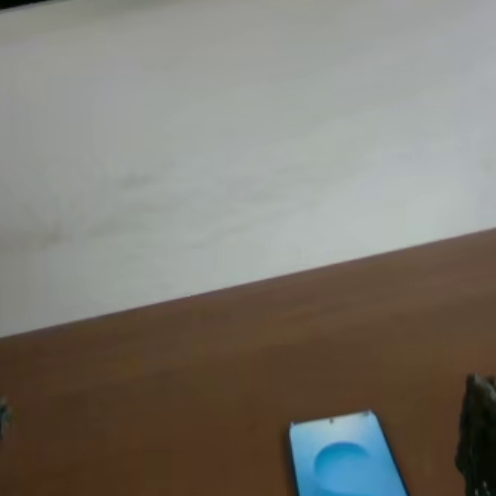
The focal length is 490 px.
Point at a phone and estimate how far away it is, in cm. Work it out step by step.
Position in the image: (346, 469)
Opposite edges: (296, 470), (392, 454)
Size in pixels = √((392 − 296)² + (470 − 454)²) = 97 px
True size ≈ 7.3 cm
Distance = focal length × true size / size in pixels = 490 × 7.3 / 97 = 36.9 cm
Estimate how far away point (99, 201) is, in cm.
60.6
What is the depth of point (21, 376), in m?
0.560
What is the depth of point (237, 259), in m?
0.655
